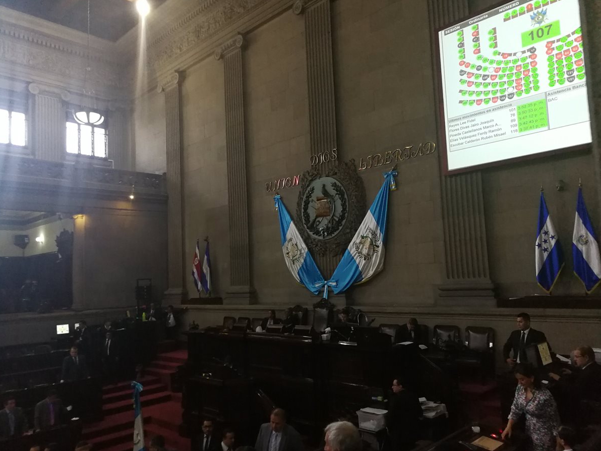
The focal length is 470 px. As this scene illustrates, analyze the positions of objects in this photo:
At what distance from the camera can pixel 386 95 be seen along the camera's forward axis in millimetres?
9510

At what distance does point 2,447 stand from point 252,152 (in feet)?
28.5

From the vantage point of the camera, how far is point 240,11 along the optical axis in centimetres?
1279

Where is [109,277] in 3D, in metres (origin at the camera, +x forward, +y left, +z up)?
(13.57, 5.54, -1.50)

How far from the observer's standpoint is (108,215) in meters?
13.8

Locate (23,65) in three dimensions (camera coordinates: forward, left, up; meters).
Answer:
(14.85, 8.78, 5.07)

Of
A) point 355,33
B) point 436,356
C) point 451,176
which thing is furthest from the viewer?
point 355,33

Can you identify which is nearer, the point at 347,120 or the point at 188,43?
the point at 347,120

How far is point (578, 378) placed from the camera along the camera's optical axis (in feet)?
14.9

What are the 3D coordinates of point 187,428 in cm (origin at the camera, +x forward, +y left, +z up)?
(730, 177, -316)

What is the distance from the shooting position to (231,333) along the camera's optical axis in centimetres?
779

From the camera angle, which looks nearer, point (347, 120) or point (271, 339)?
point (271, 339)

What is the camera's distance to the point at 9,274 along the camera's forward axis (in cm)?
1461

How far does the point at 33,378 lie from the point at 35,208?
18.1ft

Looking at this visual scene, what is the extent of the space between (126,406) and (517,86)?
8.74m

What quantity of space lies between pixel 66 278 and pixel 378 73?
10556mm

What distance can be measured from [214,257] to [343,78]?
618cm

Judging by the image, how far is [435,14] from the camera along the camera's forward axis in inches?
342

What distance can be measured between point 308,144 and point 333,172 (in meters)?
1.18

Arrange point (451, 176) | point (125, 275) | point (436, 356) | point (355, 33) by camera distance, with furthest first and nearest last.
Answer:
point (125, 275), point (355, 33), point (451, 176), point (436, 356)

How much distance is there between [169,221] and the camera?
1499 cm

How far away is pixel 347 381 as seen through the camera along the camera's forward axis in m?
6.04

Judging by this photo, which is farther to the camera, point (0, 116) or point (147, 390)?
point (0, 116)
